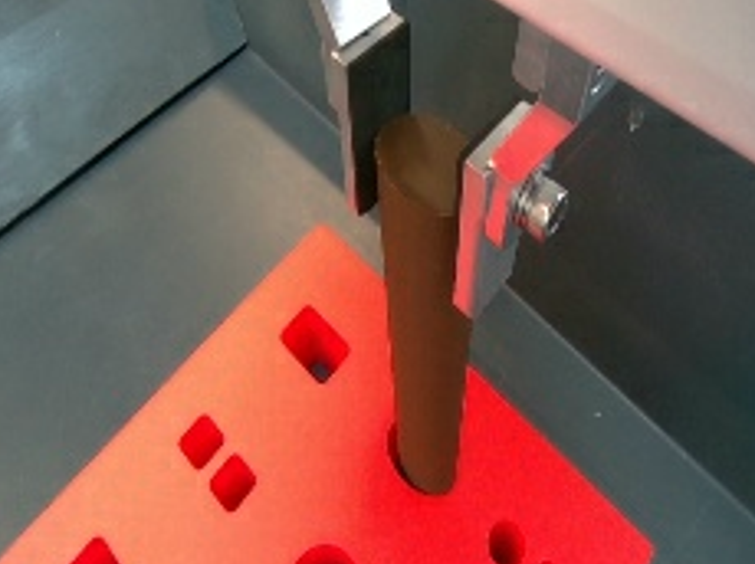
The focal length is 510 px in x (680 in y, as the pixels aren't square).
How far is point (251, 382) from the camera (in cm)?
27.4
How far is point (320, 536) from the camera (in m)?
0.244
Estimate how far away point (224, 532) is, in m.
0.243
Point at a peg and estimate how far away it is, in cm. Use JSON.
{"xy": [425, 313], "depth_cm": 16.0}
